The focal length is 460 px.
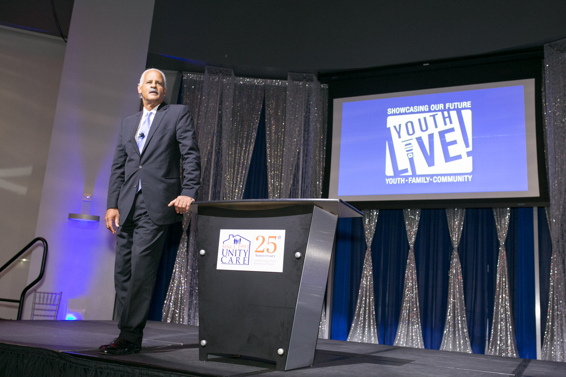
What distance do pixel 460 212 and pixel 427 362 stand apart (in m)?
2.70

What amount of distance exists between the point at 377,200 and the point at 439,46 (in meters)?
1.79

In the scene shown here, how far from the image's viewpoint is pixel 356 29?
17.5 ft

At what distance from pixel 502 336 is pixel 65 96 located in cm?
496

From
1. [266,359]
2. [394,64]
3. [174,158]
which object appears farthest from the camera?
[394,64]

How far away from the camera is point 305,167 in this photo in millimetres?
5449

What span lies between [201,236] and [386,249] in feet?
11.2

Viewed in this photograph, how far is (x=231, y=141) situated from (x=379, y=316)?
2741mm

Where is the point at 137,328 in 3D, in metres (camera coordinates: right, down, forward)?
(-0.64, 0.61, 2.01)

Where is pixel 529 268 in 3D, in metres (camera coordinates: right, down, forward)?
(2.40, 0.78, 4.46)

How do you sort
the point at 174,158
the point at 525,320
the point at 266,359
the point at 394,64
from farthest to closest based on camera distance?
the point at 394,64 → the point at 525,320 → the point at 174,158 → the point at 266,359

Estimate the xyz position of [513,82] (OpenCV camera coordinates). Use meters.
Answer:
(2.40, -1.11, 4.78)

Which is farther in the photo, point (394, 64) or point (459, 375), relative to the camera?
point (394, 64)

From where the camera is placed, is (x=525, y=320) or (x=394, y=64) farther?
(x=394, y=64)

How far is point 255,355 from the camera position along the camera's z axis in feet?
5.89

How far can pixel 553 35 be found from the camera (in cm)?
450

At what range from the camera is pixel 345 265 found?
16.9ft

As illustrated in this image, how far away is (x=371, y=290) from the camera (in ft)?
16.3

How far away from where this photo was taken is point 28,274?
4.39 m

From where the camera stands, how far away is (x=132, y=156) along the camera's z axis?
220 cm

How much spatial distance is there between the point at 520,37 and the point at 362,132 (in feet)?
6.08

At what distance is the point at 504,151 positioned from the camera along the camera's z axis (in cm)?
462

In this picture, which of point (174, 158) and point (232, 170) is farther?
point (232, 170)
